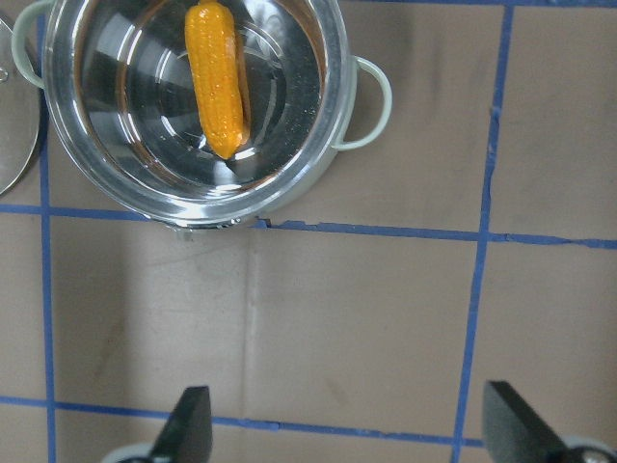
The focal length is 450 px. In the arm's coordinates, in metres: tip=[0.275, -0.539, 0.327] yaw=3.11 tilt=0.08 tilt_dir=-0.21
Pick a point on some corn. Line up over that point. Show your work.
Corn: at (213, 42)
Going straight down, the gripper lands at: (346, 261)
Error right in the picture ≈ -0.111 m
Error up in the picture ≈ 0.202 m
Picture right, in the arm's axes = (cos(yaw), sin(yaw)) = (cos(3.11), sin(3.11)) = (-1.000, 0.032)
Picture up, in the arm's axes = (-sin(yaw), cos(yaw)) = (-0.032, -1.000)
Move = error right × picture right + error up × picture up = -0.111 × (-1.000, 0.032) + 0.202 × (-0.032, -1.000) = (0.105, -0.206) m
Target = tip + move = (0.275, -0.539) + (0.105, -0.206) = (0.380, -0.745) m
Length of the move = √(0.105² + (-0.206)²) = 0.231 m
Lined up before the move (within 0.02 m)? 0.231 ≥ 0.02, so no
